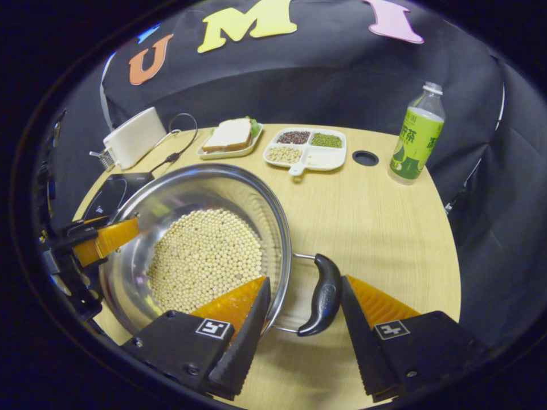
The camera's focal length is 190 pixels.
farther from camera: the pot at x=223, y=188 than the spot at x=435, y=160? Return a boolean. false
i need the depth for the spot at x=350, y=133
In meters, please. 0.406m
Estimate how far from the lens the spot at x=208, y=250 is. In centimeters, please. 23.5cm
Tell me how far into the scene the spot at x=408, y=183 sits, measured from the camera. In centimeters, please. 25.8cm
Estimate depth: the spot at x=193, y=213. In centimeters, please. 27.1cm
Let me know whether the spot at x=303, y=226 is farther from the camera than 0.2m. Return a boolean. true
